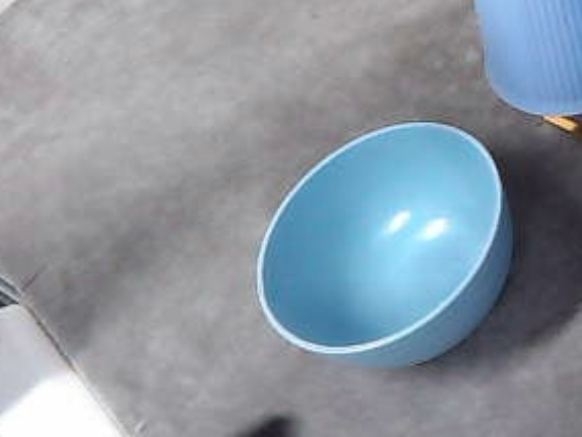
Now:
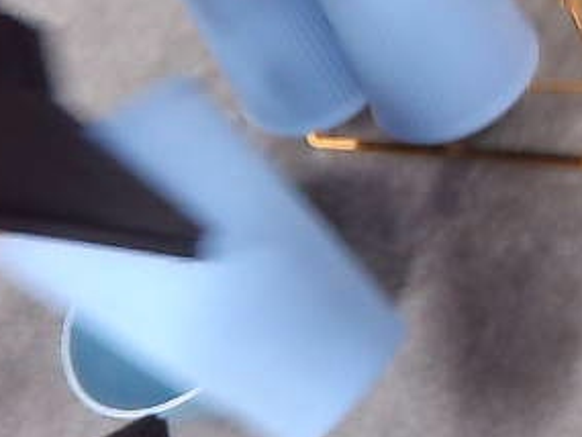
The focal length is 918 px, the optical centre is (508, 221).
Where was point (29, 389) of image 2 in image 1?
[219, 257]
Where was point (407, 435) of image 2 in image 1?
out of view
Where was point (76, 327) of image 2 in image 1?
[276, 235]
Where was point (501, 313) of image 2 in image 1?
out of view
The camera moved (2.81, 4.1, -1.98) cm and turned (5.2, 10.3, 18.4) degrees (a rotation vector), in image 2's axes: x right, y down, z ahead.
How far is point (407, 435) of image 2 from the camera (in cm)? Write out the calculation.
In image 1: out of view, so can't triangulate
Depth ≈ 38.5 cm
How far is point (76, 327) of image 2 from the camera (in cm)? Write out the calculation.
In image 1: (276, 235)
Lens distortion: small
Corrected for the turn = (276, 235) rotated by (-5.2, -10.3, -18.4) degrees = (121, 427)
Disparity in y = 427 - 327 = 100 px
Pixels from centre = 427 - 221 = 206 px
Depth = (focal length × move down - pixels from centre × move ahead) / disparity = (918 × 4.1 - 206 × (-1.98)) / 100 = (3763.8 - (-407.88)) / 100 = 4171.68 / 100 = 41.7 cm
